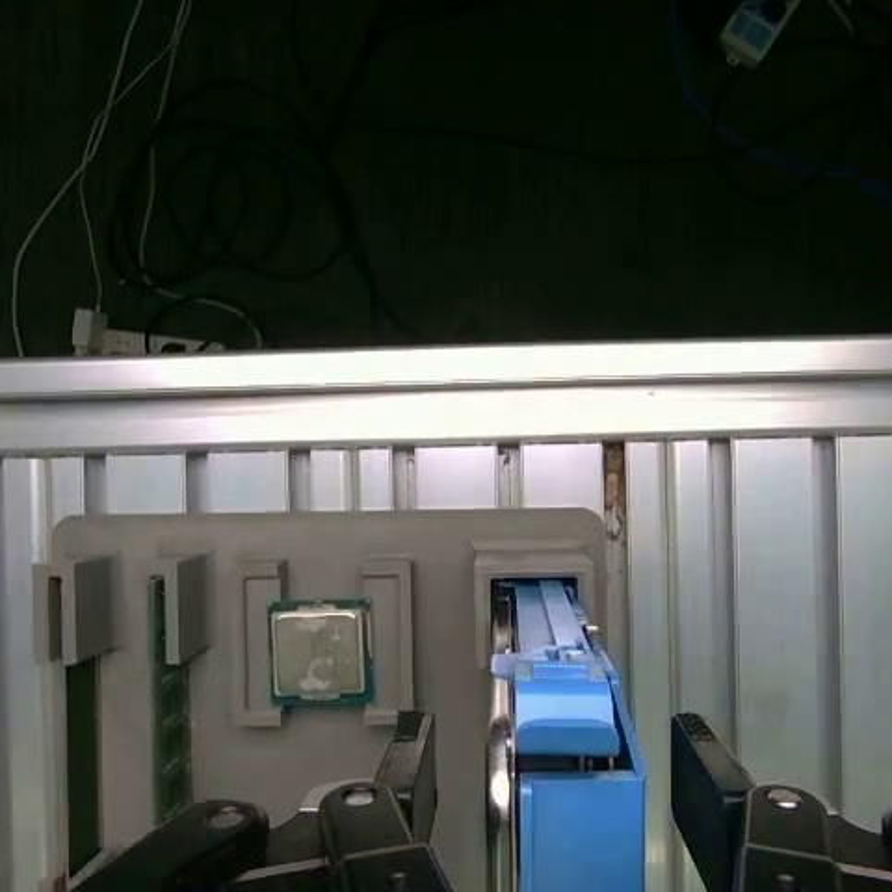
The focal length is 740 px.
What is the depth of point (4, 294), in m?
1.134
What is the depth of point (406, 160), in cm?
111.6
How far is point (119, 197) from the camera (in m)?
1.132
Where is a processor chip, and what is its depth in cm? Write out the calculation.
Position in the image: (320, 636)
Endpoints: (319, 603), (322, 703)
Apparent size = √((322 - 319)² + (703 - 603)²) = 100 px
Real size ≈ 3.6 cm
Distance from the camera = focal length · real size / apparent size = 740 · 3.6 / 100 = 26.6 cm
